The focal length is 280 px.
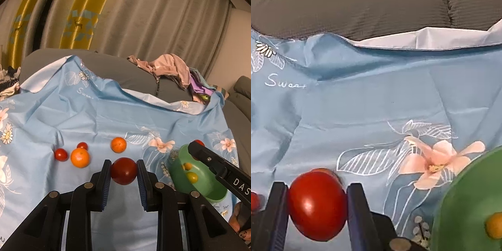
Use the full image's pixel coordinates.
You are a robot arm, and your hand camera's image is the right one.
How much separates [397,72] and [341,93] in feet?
0.391

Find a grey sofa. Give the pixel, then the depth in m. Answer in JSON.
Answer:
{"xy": [364, 10], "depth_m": 0.544}

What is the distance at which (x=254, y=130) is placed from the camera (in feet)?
1.443

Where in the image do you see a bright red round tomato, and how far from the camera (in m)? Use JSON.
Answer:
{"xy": [317, 204], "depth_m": 0.104}

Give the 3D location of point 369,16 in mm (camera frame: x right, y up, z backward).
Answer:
(-9, 221, -545)

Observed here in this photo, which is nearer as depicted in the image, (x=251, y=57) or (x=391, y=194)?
(x=391, y=194)

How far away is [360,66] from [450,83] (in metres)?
0.188

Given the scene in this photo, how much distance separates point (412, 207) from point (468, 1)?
0.457 meters

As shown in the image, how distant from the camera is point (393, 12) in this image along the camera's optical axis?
544 millimetres

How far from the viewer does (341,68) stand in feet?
1.812

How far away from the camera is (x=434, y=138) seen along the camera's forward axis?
1.185ft

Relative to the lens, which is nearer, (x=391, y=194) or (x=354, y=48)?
(x=391, y=194)

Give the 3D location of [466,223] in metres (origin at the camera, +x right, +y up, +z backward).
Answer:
(0.091, -0.094, -0.253)

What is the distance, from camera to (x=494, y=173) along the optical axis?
0.250 metres

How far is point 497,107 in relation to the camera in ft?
1.223

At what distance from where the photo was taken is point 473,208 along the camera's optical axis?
256 mm

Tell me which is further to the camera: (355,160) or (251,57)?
(251,57)

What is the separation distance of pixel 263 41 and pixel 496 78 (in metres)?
0.446

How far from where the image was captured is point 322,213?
0.341 ft
